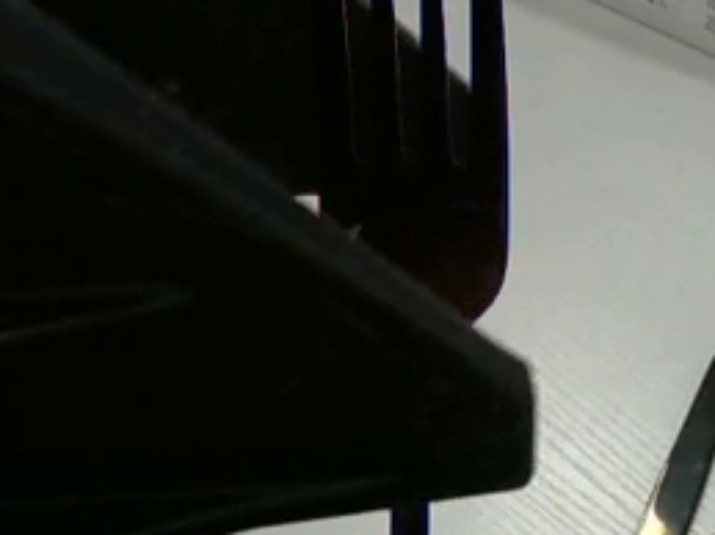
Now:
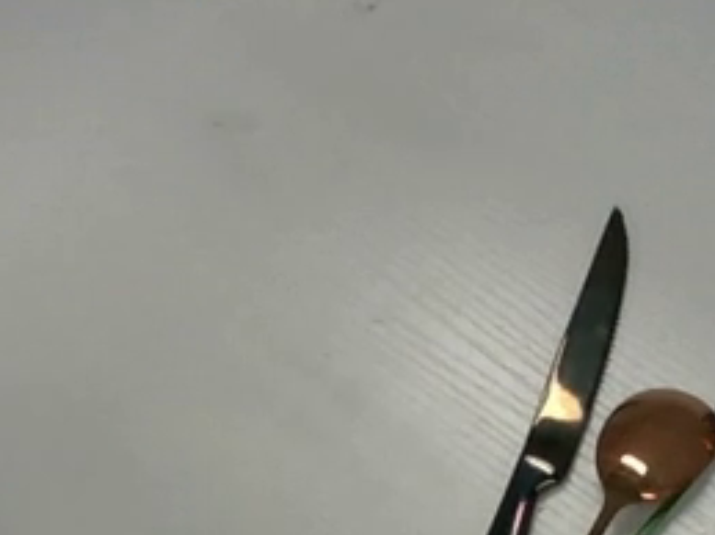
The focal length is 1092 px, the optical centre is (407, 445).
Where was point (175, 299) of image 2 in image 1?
hidden
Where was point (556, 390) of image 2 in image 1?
[653, 517]
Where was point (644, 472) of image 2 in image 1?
out of view
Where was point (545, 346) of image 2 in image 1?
[645, 475]
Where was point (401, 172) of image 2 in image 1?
[521, 305]
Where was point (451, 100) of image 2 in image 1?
[570, 243]
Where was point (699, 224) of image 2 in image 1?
out of view
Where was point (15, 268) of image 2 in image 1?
hidden
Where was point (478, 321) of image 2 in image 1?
[585, 447]
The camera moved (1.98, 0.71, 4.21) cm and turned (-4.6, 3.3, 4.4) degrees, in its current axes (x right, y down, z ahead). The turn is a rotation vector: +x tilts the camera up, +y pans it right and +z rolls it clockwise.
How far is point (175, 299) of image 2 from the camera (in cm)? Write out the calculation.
Match in image 1: hidden, so can't triangulate
Depth ≈ 46.6 cm
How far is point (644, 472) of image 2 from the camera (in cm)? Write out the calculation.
Match in image 1: out of view, so can't triangulate
Depth ≈ 37.9 cm
